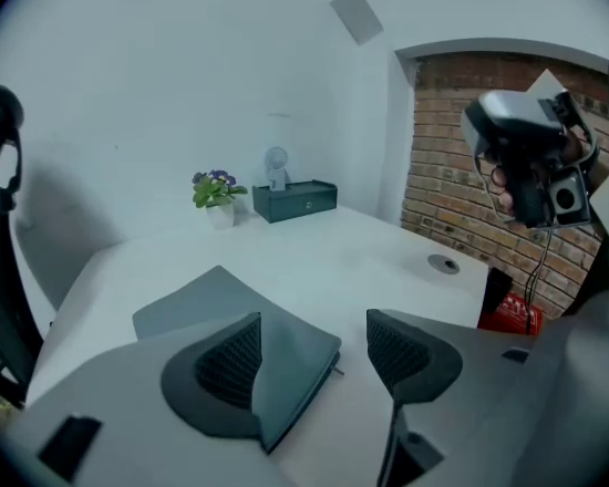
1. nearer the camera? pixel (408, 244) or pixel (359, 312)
pixel (359, 312)
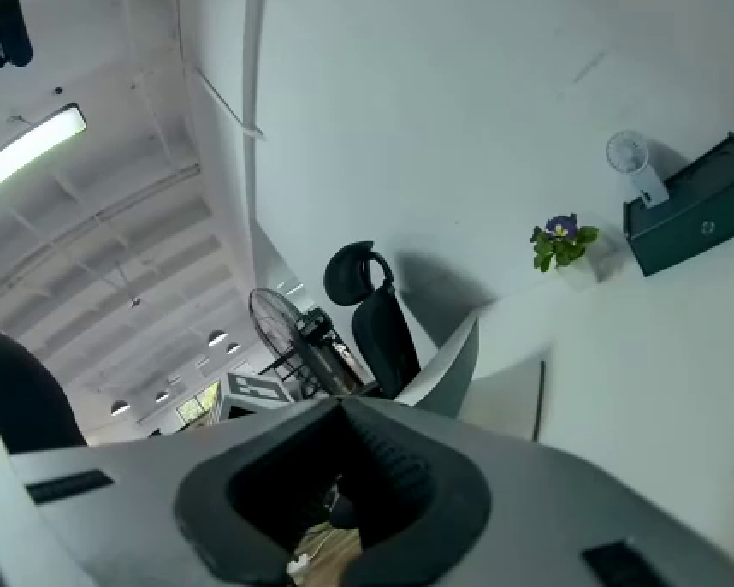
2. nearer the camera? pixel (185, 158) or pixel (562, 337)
pixel (562, 337)
